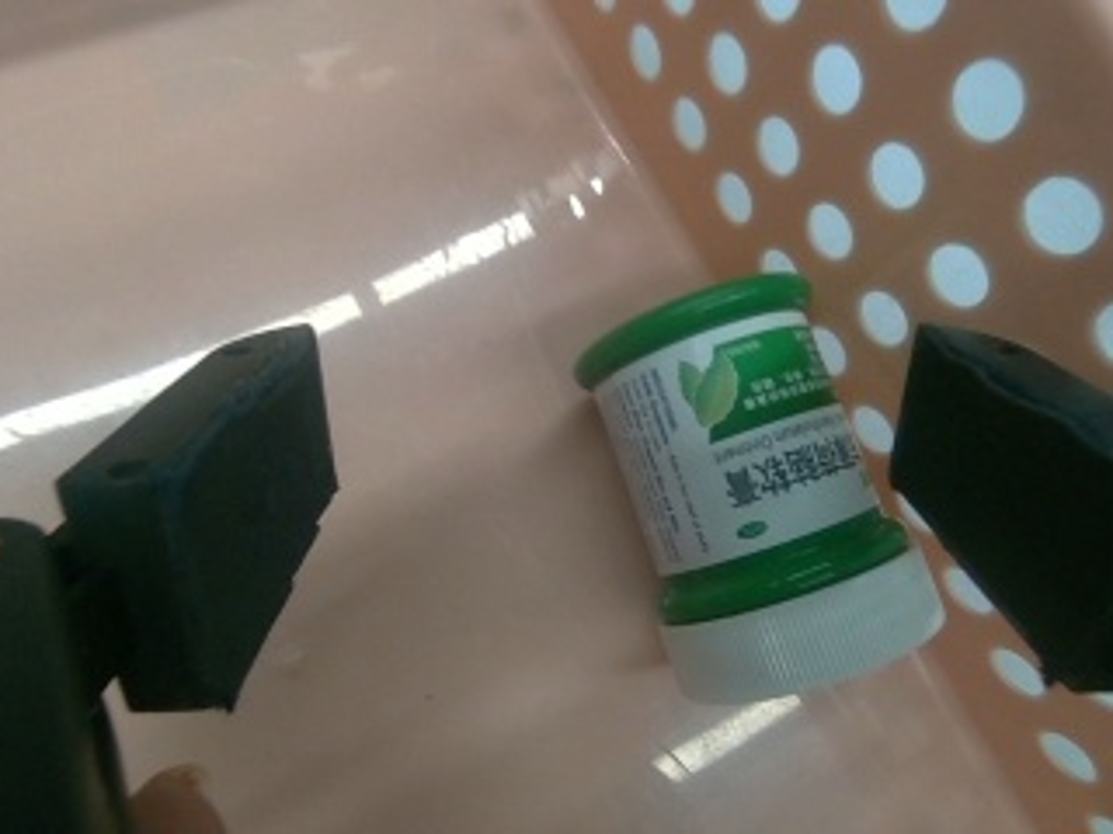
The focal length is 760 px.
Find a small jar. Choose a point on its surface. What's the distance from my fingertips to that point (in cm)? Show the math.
Where the fingertips would meet: at (607, 385), depth ≈ 10.8 cm
Small jar: at (759, 484), depth ≈ 10.2 cm
Forward = object depth - fingertip depth = 10.2 - 10.8 = -0.6 cm
Right of the fingertips ≈ 2.0 cm
Down from the fingertips ≈ 1.4 cm
Straight-line distance = √(forward² + right² + down²) = √((-0.6)² + 2.0² + 1.4²) = 2.5 cm
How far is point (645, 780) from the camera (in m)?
0.127
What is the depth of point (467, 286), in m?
0.138
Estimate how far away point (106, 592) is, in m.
0.064
